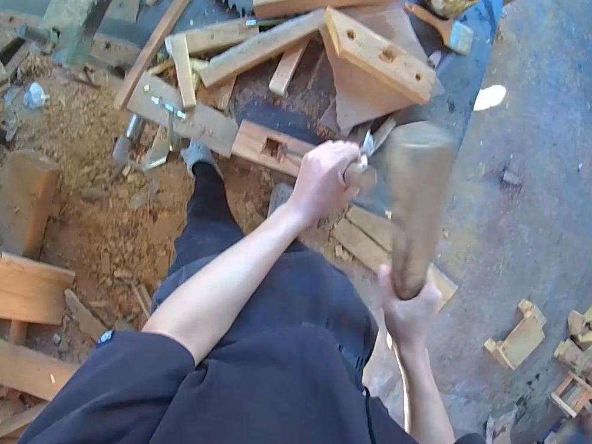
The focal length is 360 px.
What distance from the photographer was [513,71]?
1381 mm

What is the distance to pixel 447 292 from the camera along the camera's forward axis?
1498mm

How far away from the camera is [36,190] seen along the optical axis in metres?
1.20

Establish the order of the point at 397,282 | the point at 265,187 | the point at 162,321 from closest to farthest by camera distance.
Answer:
the point at 162,321
the point at 397,282
the point at 265,187

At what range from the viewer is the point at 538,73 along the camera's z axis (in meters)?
1.38

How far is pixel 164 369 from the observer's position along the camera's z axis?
31.4 centimetres

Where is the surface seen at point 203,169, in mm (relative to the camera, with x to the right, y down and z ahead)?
(-338, -191, 1287)

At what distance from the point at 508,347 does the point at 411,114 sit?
54.99 inches

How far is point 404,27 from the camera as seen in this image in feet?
2.02

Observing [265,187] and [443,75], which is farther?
[265,187]

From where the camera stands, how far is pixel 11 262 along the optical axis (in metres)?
1.15

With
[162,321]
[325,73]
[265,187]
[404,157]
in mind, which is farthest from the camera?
[265,187]

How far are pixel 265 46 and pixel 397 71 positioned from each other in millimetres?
251

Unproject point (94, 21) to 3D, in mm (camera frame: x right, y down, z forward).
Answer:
(-313, -313, 439)

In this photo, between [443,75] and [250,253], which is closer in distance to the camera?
[250,253]

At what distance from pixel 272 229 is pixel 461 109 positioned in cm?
51.6

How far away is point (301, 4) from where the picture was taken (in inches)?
23.51

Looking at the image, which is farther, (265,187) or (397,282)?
(265,187)

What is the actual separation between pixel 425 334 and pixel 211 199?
744mm

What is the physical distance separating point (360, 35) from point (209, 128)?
334 mm

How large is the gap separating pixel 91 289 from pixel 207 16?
53.05 inches

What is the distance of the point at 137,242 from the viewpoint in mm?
1424

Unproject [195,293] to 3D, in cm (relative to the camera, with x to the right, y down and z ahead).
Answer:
(-11.9, 8.6, 41.5)
